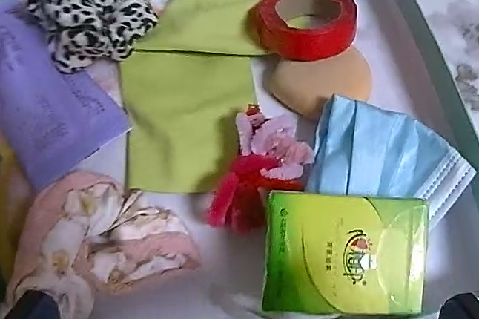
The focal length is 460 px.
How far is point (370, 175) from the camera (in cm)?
19.3
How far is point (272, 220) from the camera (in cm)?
16.9
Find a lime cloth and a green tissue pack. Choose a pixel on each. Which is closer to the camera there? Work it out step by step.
Lime cloth: at (189, 78), depth ≈ 23.5 cm
Green tissue pack: at (337, 255), depth ≈ 16.6 cm
Depths: 16.6 < 23.5
Closer to the camera: green tissue pack
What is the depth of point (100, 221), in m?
0.184
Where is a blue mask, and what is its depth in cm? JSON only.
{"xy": [370, 151], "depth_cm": 19.5}
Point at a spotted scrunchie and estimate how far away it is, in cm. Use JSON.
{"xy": [90, 21], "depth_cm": 17.6}
